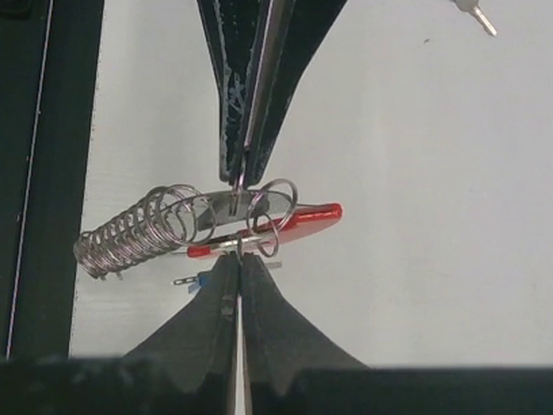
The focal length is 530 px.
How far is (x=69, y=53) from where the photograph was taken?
0.363m

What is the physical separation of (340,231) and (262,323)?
0.307m

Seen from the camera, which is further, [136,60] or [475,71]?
[475,71]

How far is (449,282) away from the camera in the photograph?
418 mm

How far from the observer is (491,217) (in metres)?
0.444

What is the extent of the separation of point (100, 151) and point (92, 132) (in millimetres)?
15

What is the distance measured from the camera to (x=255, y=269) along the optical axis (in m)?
0.130

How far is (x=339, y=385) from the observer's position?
33mm

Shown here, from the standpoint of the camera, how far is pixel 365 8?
45.2 cm

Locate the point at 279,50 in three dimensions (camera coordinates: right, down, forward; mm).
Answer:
(1, -41, 138)

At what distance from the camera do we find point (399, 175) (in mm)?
425

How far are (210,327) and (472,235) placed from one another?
0.382 metres

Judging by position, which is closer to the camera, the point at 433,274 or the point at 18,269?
the point at 18,269

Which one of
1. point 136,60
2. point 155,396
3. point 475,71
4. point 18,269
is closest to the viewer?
point 155,396

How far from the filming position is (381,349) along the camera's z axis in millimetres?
388

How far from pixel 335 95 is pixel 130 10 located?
0.554 ft

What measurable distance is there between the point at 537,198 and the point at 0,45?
437 millimetres

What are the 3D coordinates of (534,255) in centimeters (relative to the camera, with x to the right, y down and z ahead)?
(21.3, 4.0, 44.9)

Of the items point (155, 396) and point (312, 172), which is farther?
point (312, 172)

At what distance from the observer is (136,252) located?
0.216 meters

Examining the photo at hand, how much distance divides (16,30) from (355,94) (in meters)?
0.256

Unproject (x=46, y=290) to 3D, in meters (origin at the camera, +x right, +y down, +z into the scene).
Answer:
(-0.145, 0.053, 0.325)

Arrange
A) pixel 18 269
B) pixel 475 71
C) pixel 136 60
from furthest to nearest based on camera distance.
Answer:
1. pixel 475 71
2. pixel 136 60
3. pixel 18 269
